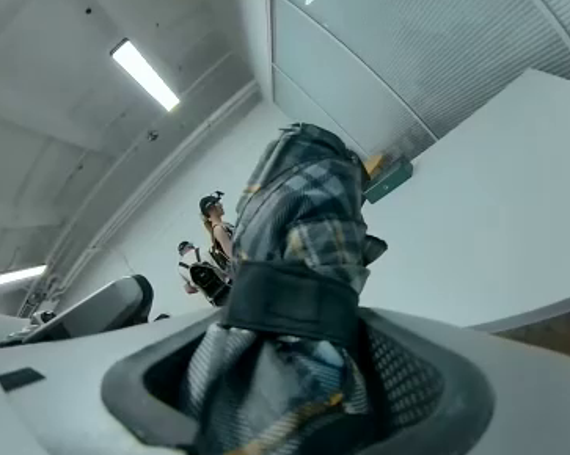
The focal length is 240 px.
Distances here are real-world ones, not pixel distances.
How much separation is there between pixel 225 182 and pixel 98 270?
2893 millimetres

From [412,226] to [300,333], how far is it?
659mm

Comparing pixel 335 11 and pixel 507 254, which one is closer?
pixel 507 254

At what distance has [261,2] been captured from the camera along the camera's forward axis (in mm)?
1476

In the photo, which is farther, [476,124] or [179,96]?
[179,96]

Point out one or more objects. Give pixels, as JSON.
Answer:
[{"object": "folded plaid umbrella", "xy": [302, 193]}]

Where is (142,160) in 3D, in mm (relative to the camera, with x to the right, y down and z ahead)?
(-2296, -991, 3389)

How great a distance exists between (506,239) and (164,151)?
4.188 meters

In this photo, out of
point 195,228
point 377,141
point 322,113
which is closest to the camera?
point 377,141

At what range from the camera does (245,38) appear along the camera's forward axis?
2.184m

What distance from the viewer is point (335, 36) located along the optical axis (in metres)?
1.317

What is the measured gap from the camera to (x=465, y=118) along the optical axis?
1069 millimetres

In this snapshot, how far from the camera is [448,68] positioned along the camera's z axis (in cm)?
89.7

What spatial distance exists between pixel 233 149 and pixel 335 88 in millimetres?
2069

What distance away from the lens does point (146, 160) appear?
135.73 inches

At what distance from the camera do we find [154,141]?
3.267 meters

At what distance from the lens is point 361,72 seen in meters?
1.442

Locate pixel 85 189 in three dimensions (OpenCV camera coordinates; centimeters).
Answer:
(-328.5, -50.3, 326.1)
